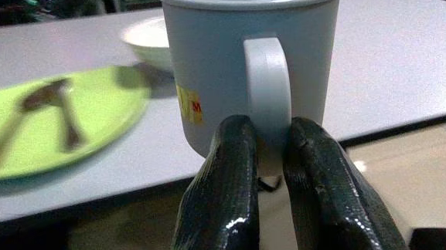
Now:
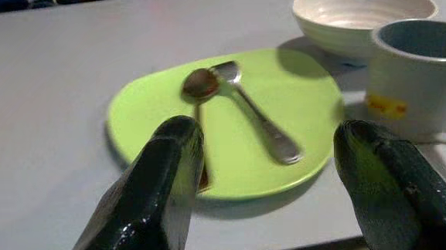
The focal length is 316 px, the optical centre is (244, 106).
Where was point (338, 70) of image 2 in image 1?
[165, 82]
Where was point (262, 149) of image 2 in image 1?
[54, 144]
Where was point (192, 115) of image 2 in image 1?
[13, 121]
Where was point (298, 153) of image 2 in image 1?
[83, 145]
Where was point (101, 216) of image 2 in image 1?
on the gripper
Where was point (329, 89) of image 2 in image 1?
[140, 96]
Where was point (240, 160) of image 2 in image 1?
[29, 153]
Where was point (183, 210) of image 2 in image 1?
on the gripper
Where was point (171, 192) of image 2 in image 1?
on the gripper
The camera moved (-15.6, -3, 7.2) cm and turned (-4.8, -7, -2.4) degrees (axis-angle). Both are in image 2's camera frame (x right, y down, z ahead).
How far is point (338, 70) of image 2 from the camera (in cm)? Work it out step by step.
In image 1: (165, 82)
Lens distortion: small
Corrected for the turn = (165, 82) rotated by (4.8, 7, 2.4) degrees = (206, 54)
Disparity in x = 206 - 338 = -132 px
Pixels from centre = 206 - 244 = -38 px
Depth = (focal length * move right - pixels from centre * move ahead) / disparity = (316 * (-15.6) - (-38) * 7.2) / (-132) = (-4929.6 - (-273.6)) / (-132) = -4656 / (-132) = 35.3 cm
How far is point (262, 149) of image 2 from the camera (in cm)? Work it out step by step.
In image 1: (54, 144)
Lens distortion: small
Corrected for the turn = (54, 144) rotated by (4.8, 7, 2.4) degrees = (103, 109)
Disparity in x = 103 - 262 = -159 px
Pixels from centre = 103 - 244 = -141 px
Depth = (focal length * move right - pixels from centre * move ahead) / disparity = (316 * (-15.6) - (-141) * 7.2) / (-159) = (-4929.6 - (-1015.2)) / (-159) = -3914.4 / (-159) = 24.6 cm
